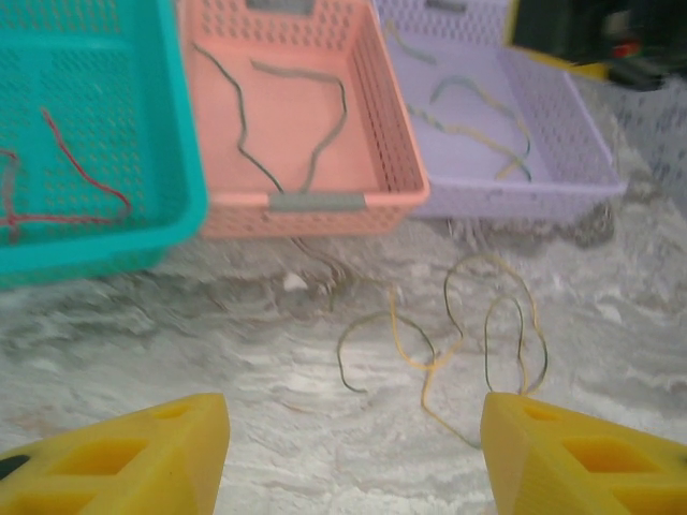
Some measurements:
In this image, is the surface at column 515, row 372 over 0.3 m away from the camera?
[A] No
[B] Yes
B
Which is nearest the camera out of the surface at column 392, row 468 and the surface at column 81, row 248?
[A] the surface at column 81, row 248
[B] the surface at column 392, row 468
A
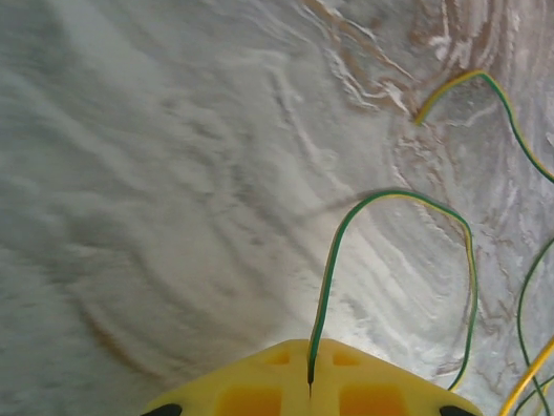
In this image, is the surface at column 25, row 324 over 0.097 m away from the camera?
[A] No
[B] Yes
A
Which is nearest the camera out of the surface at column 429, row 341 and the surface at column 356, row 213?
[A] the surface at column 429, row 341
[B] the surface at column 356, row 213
B
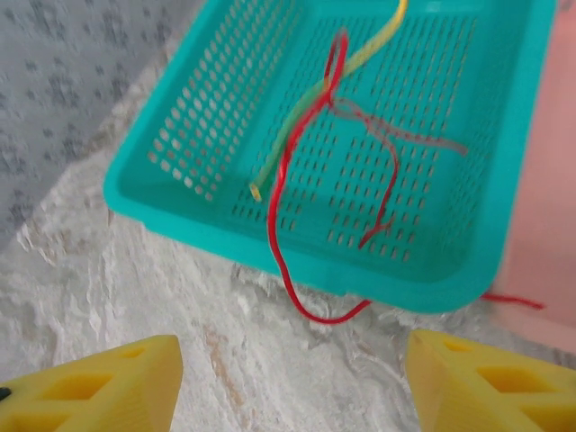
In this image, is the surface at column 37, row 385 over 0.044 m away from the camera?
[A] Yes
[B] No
A
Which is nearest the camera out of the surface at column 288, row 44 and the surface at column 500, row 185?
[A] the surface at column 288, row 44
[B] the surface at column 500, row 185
B
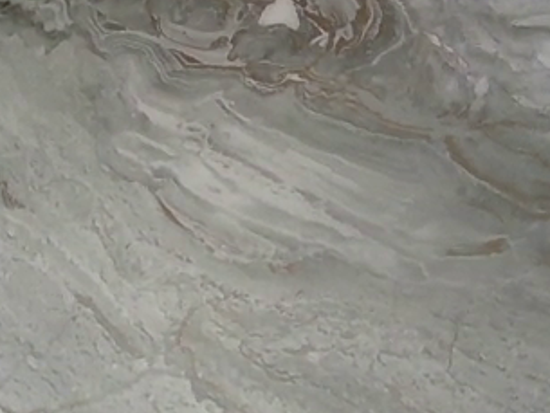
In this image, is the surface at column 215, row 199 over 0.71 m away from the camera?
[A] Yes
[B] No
B
